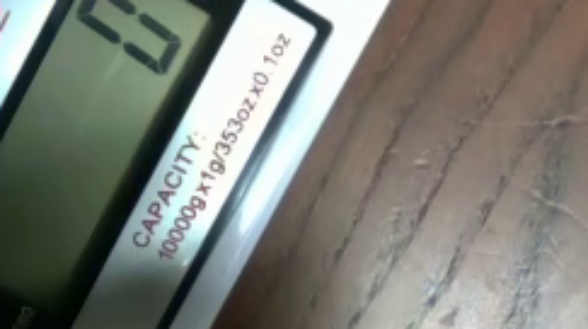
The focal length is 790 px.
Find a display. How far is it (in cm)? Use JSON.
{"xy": [127, 35], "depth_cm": 11.9}
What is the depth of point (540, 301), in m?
0.15
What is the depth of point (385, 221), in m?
0.15
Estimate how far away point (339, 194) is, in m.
0.14
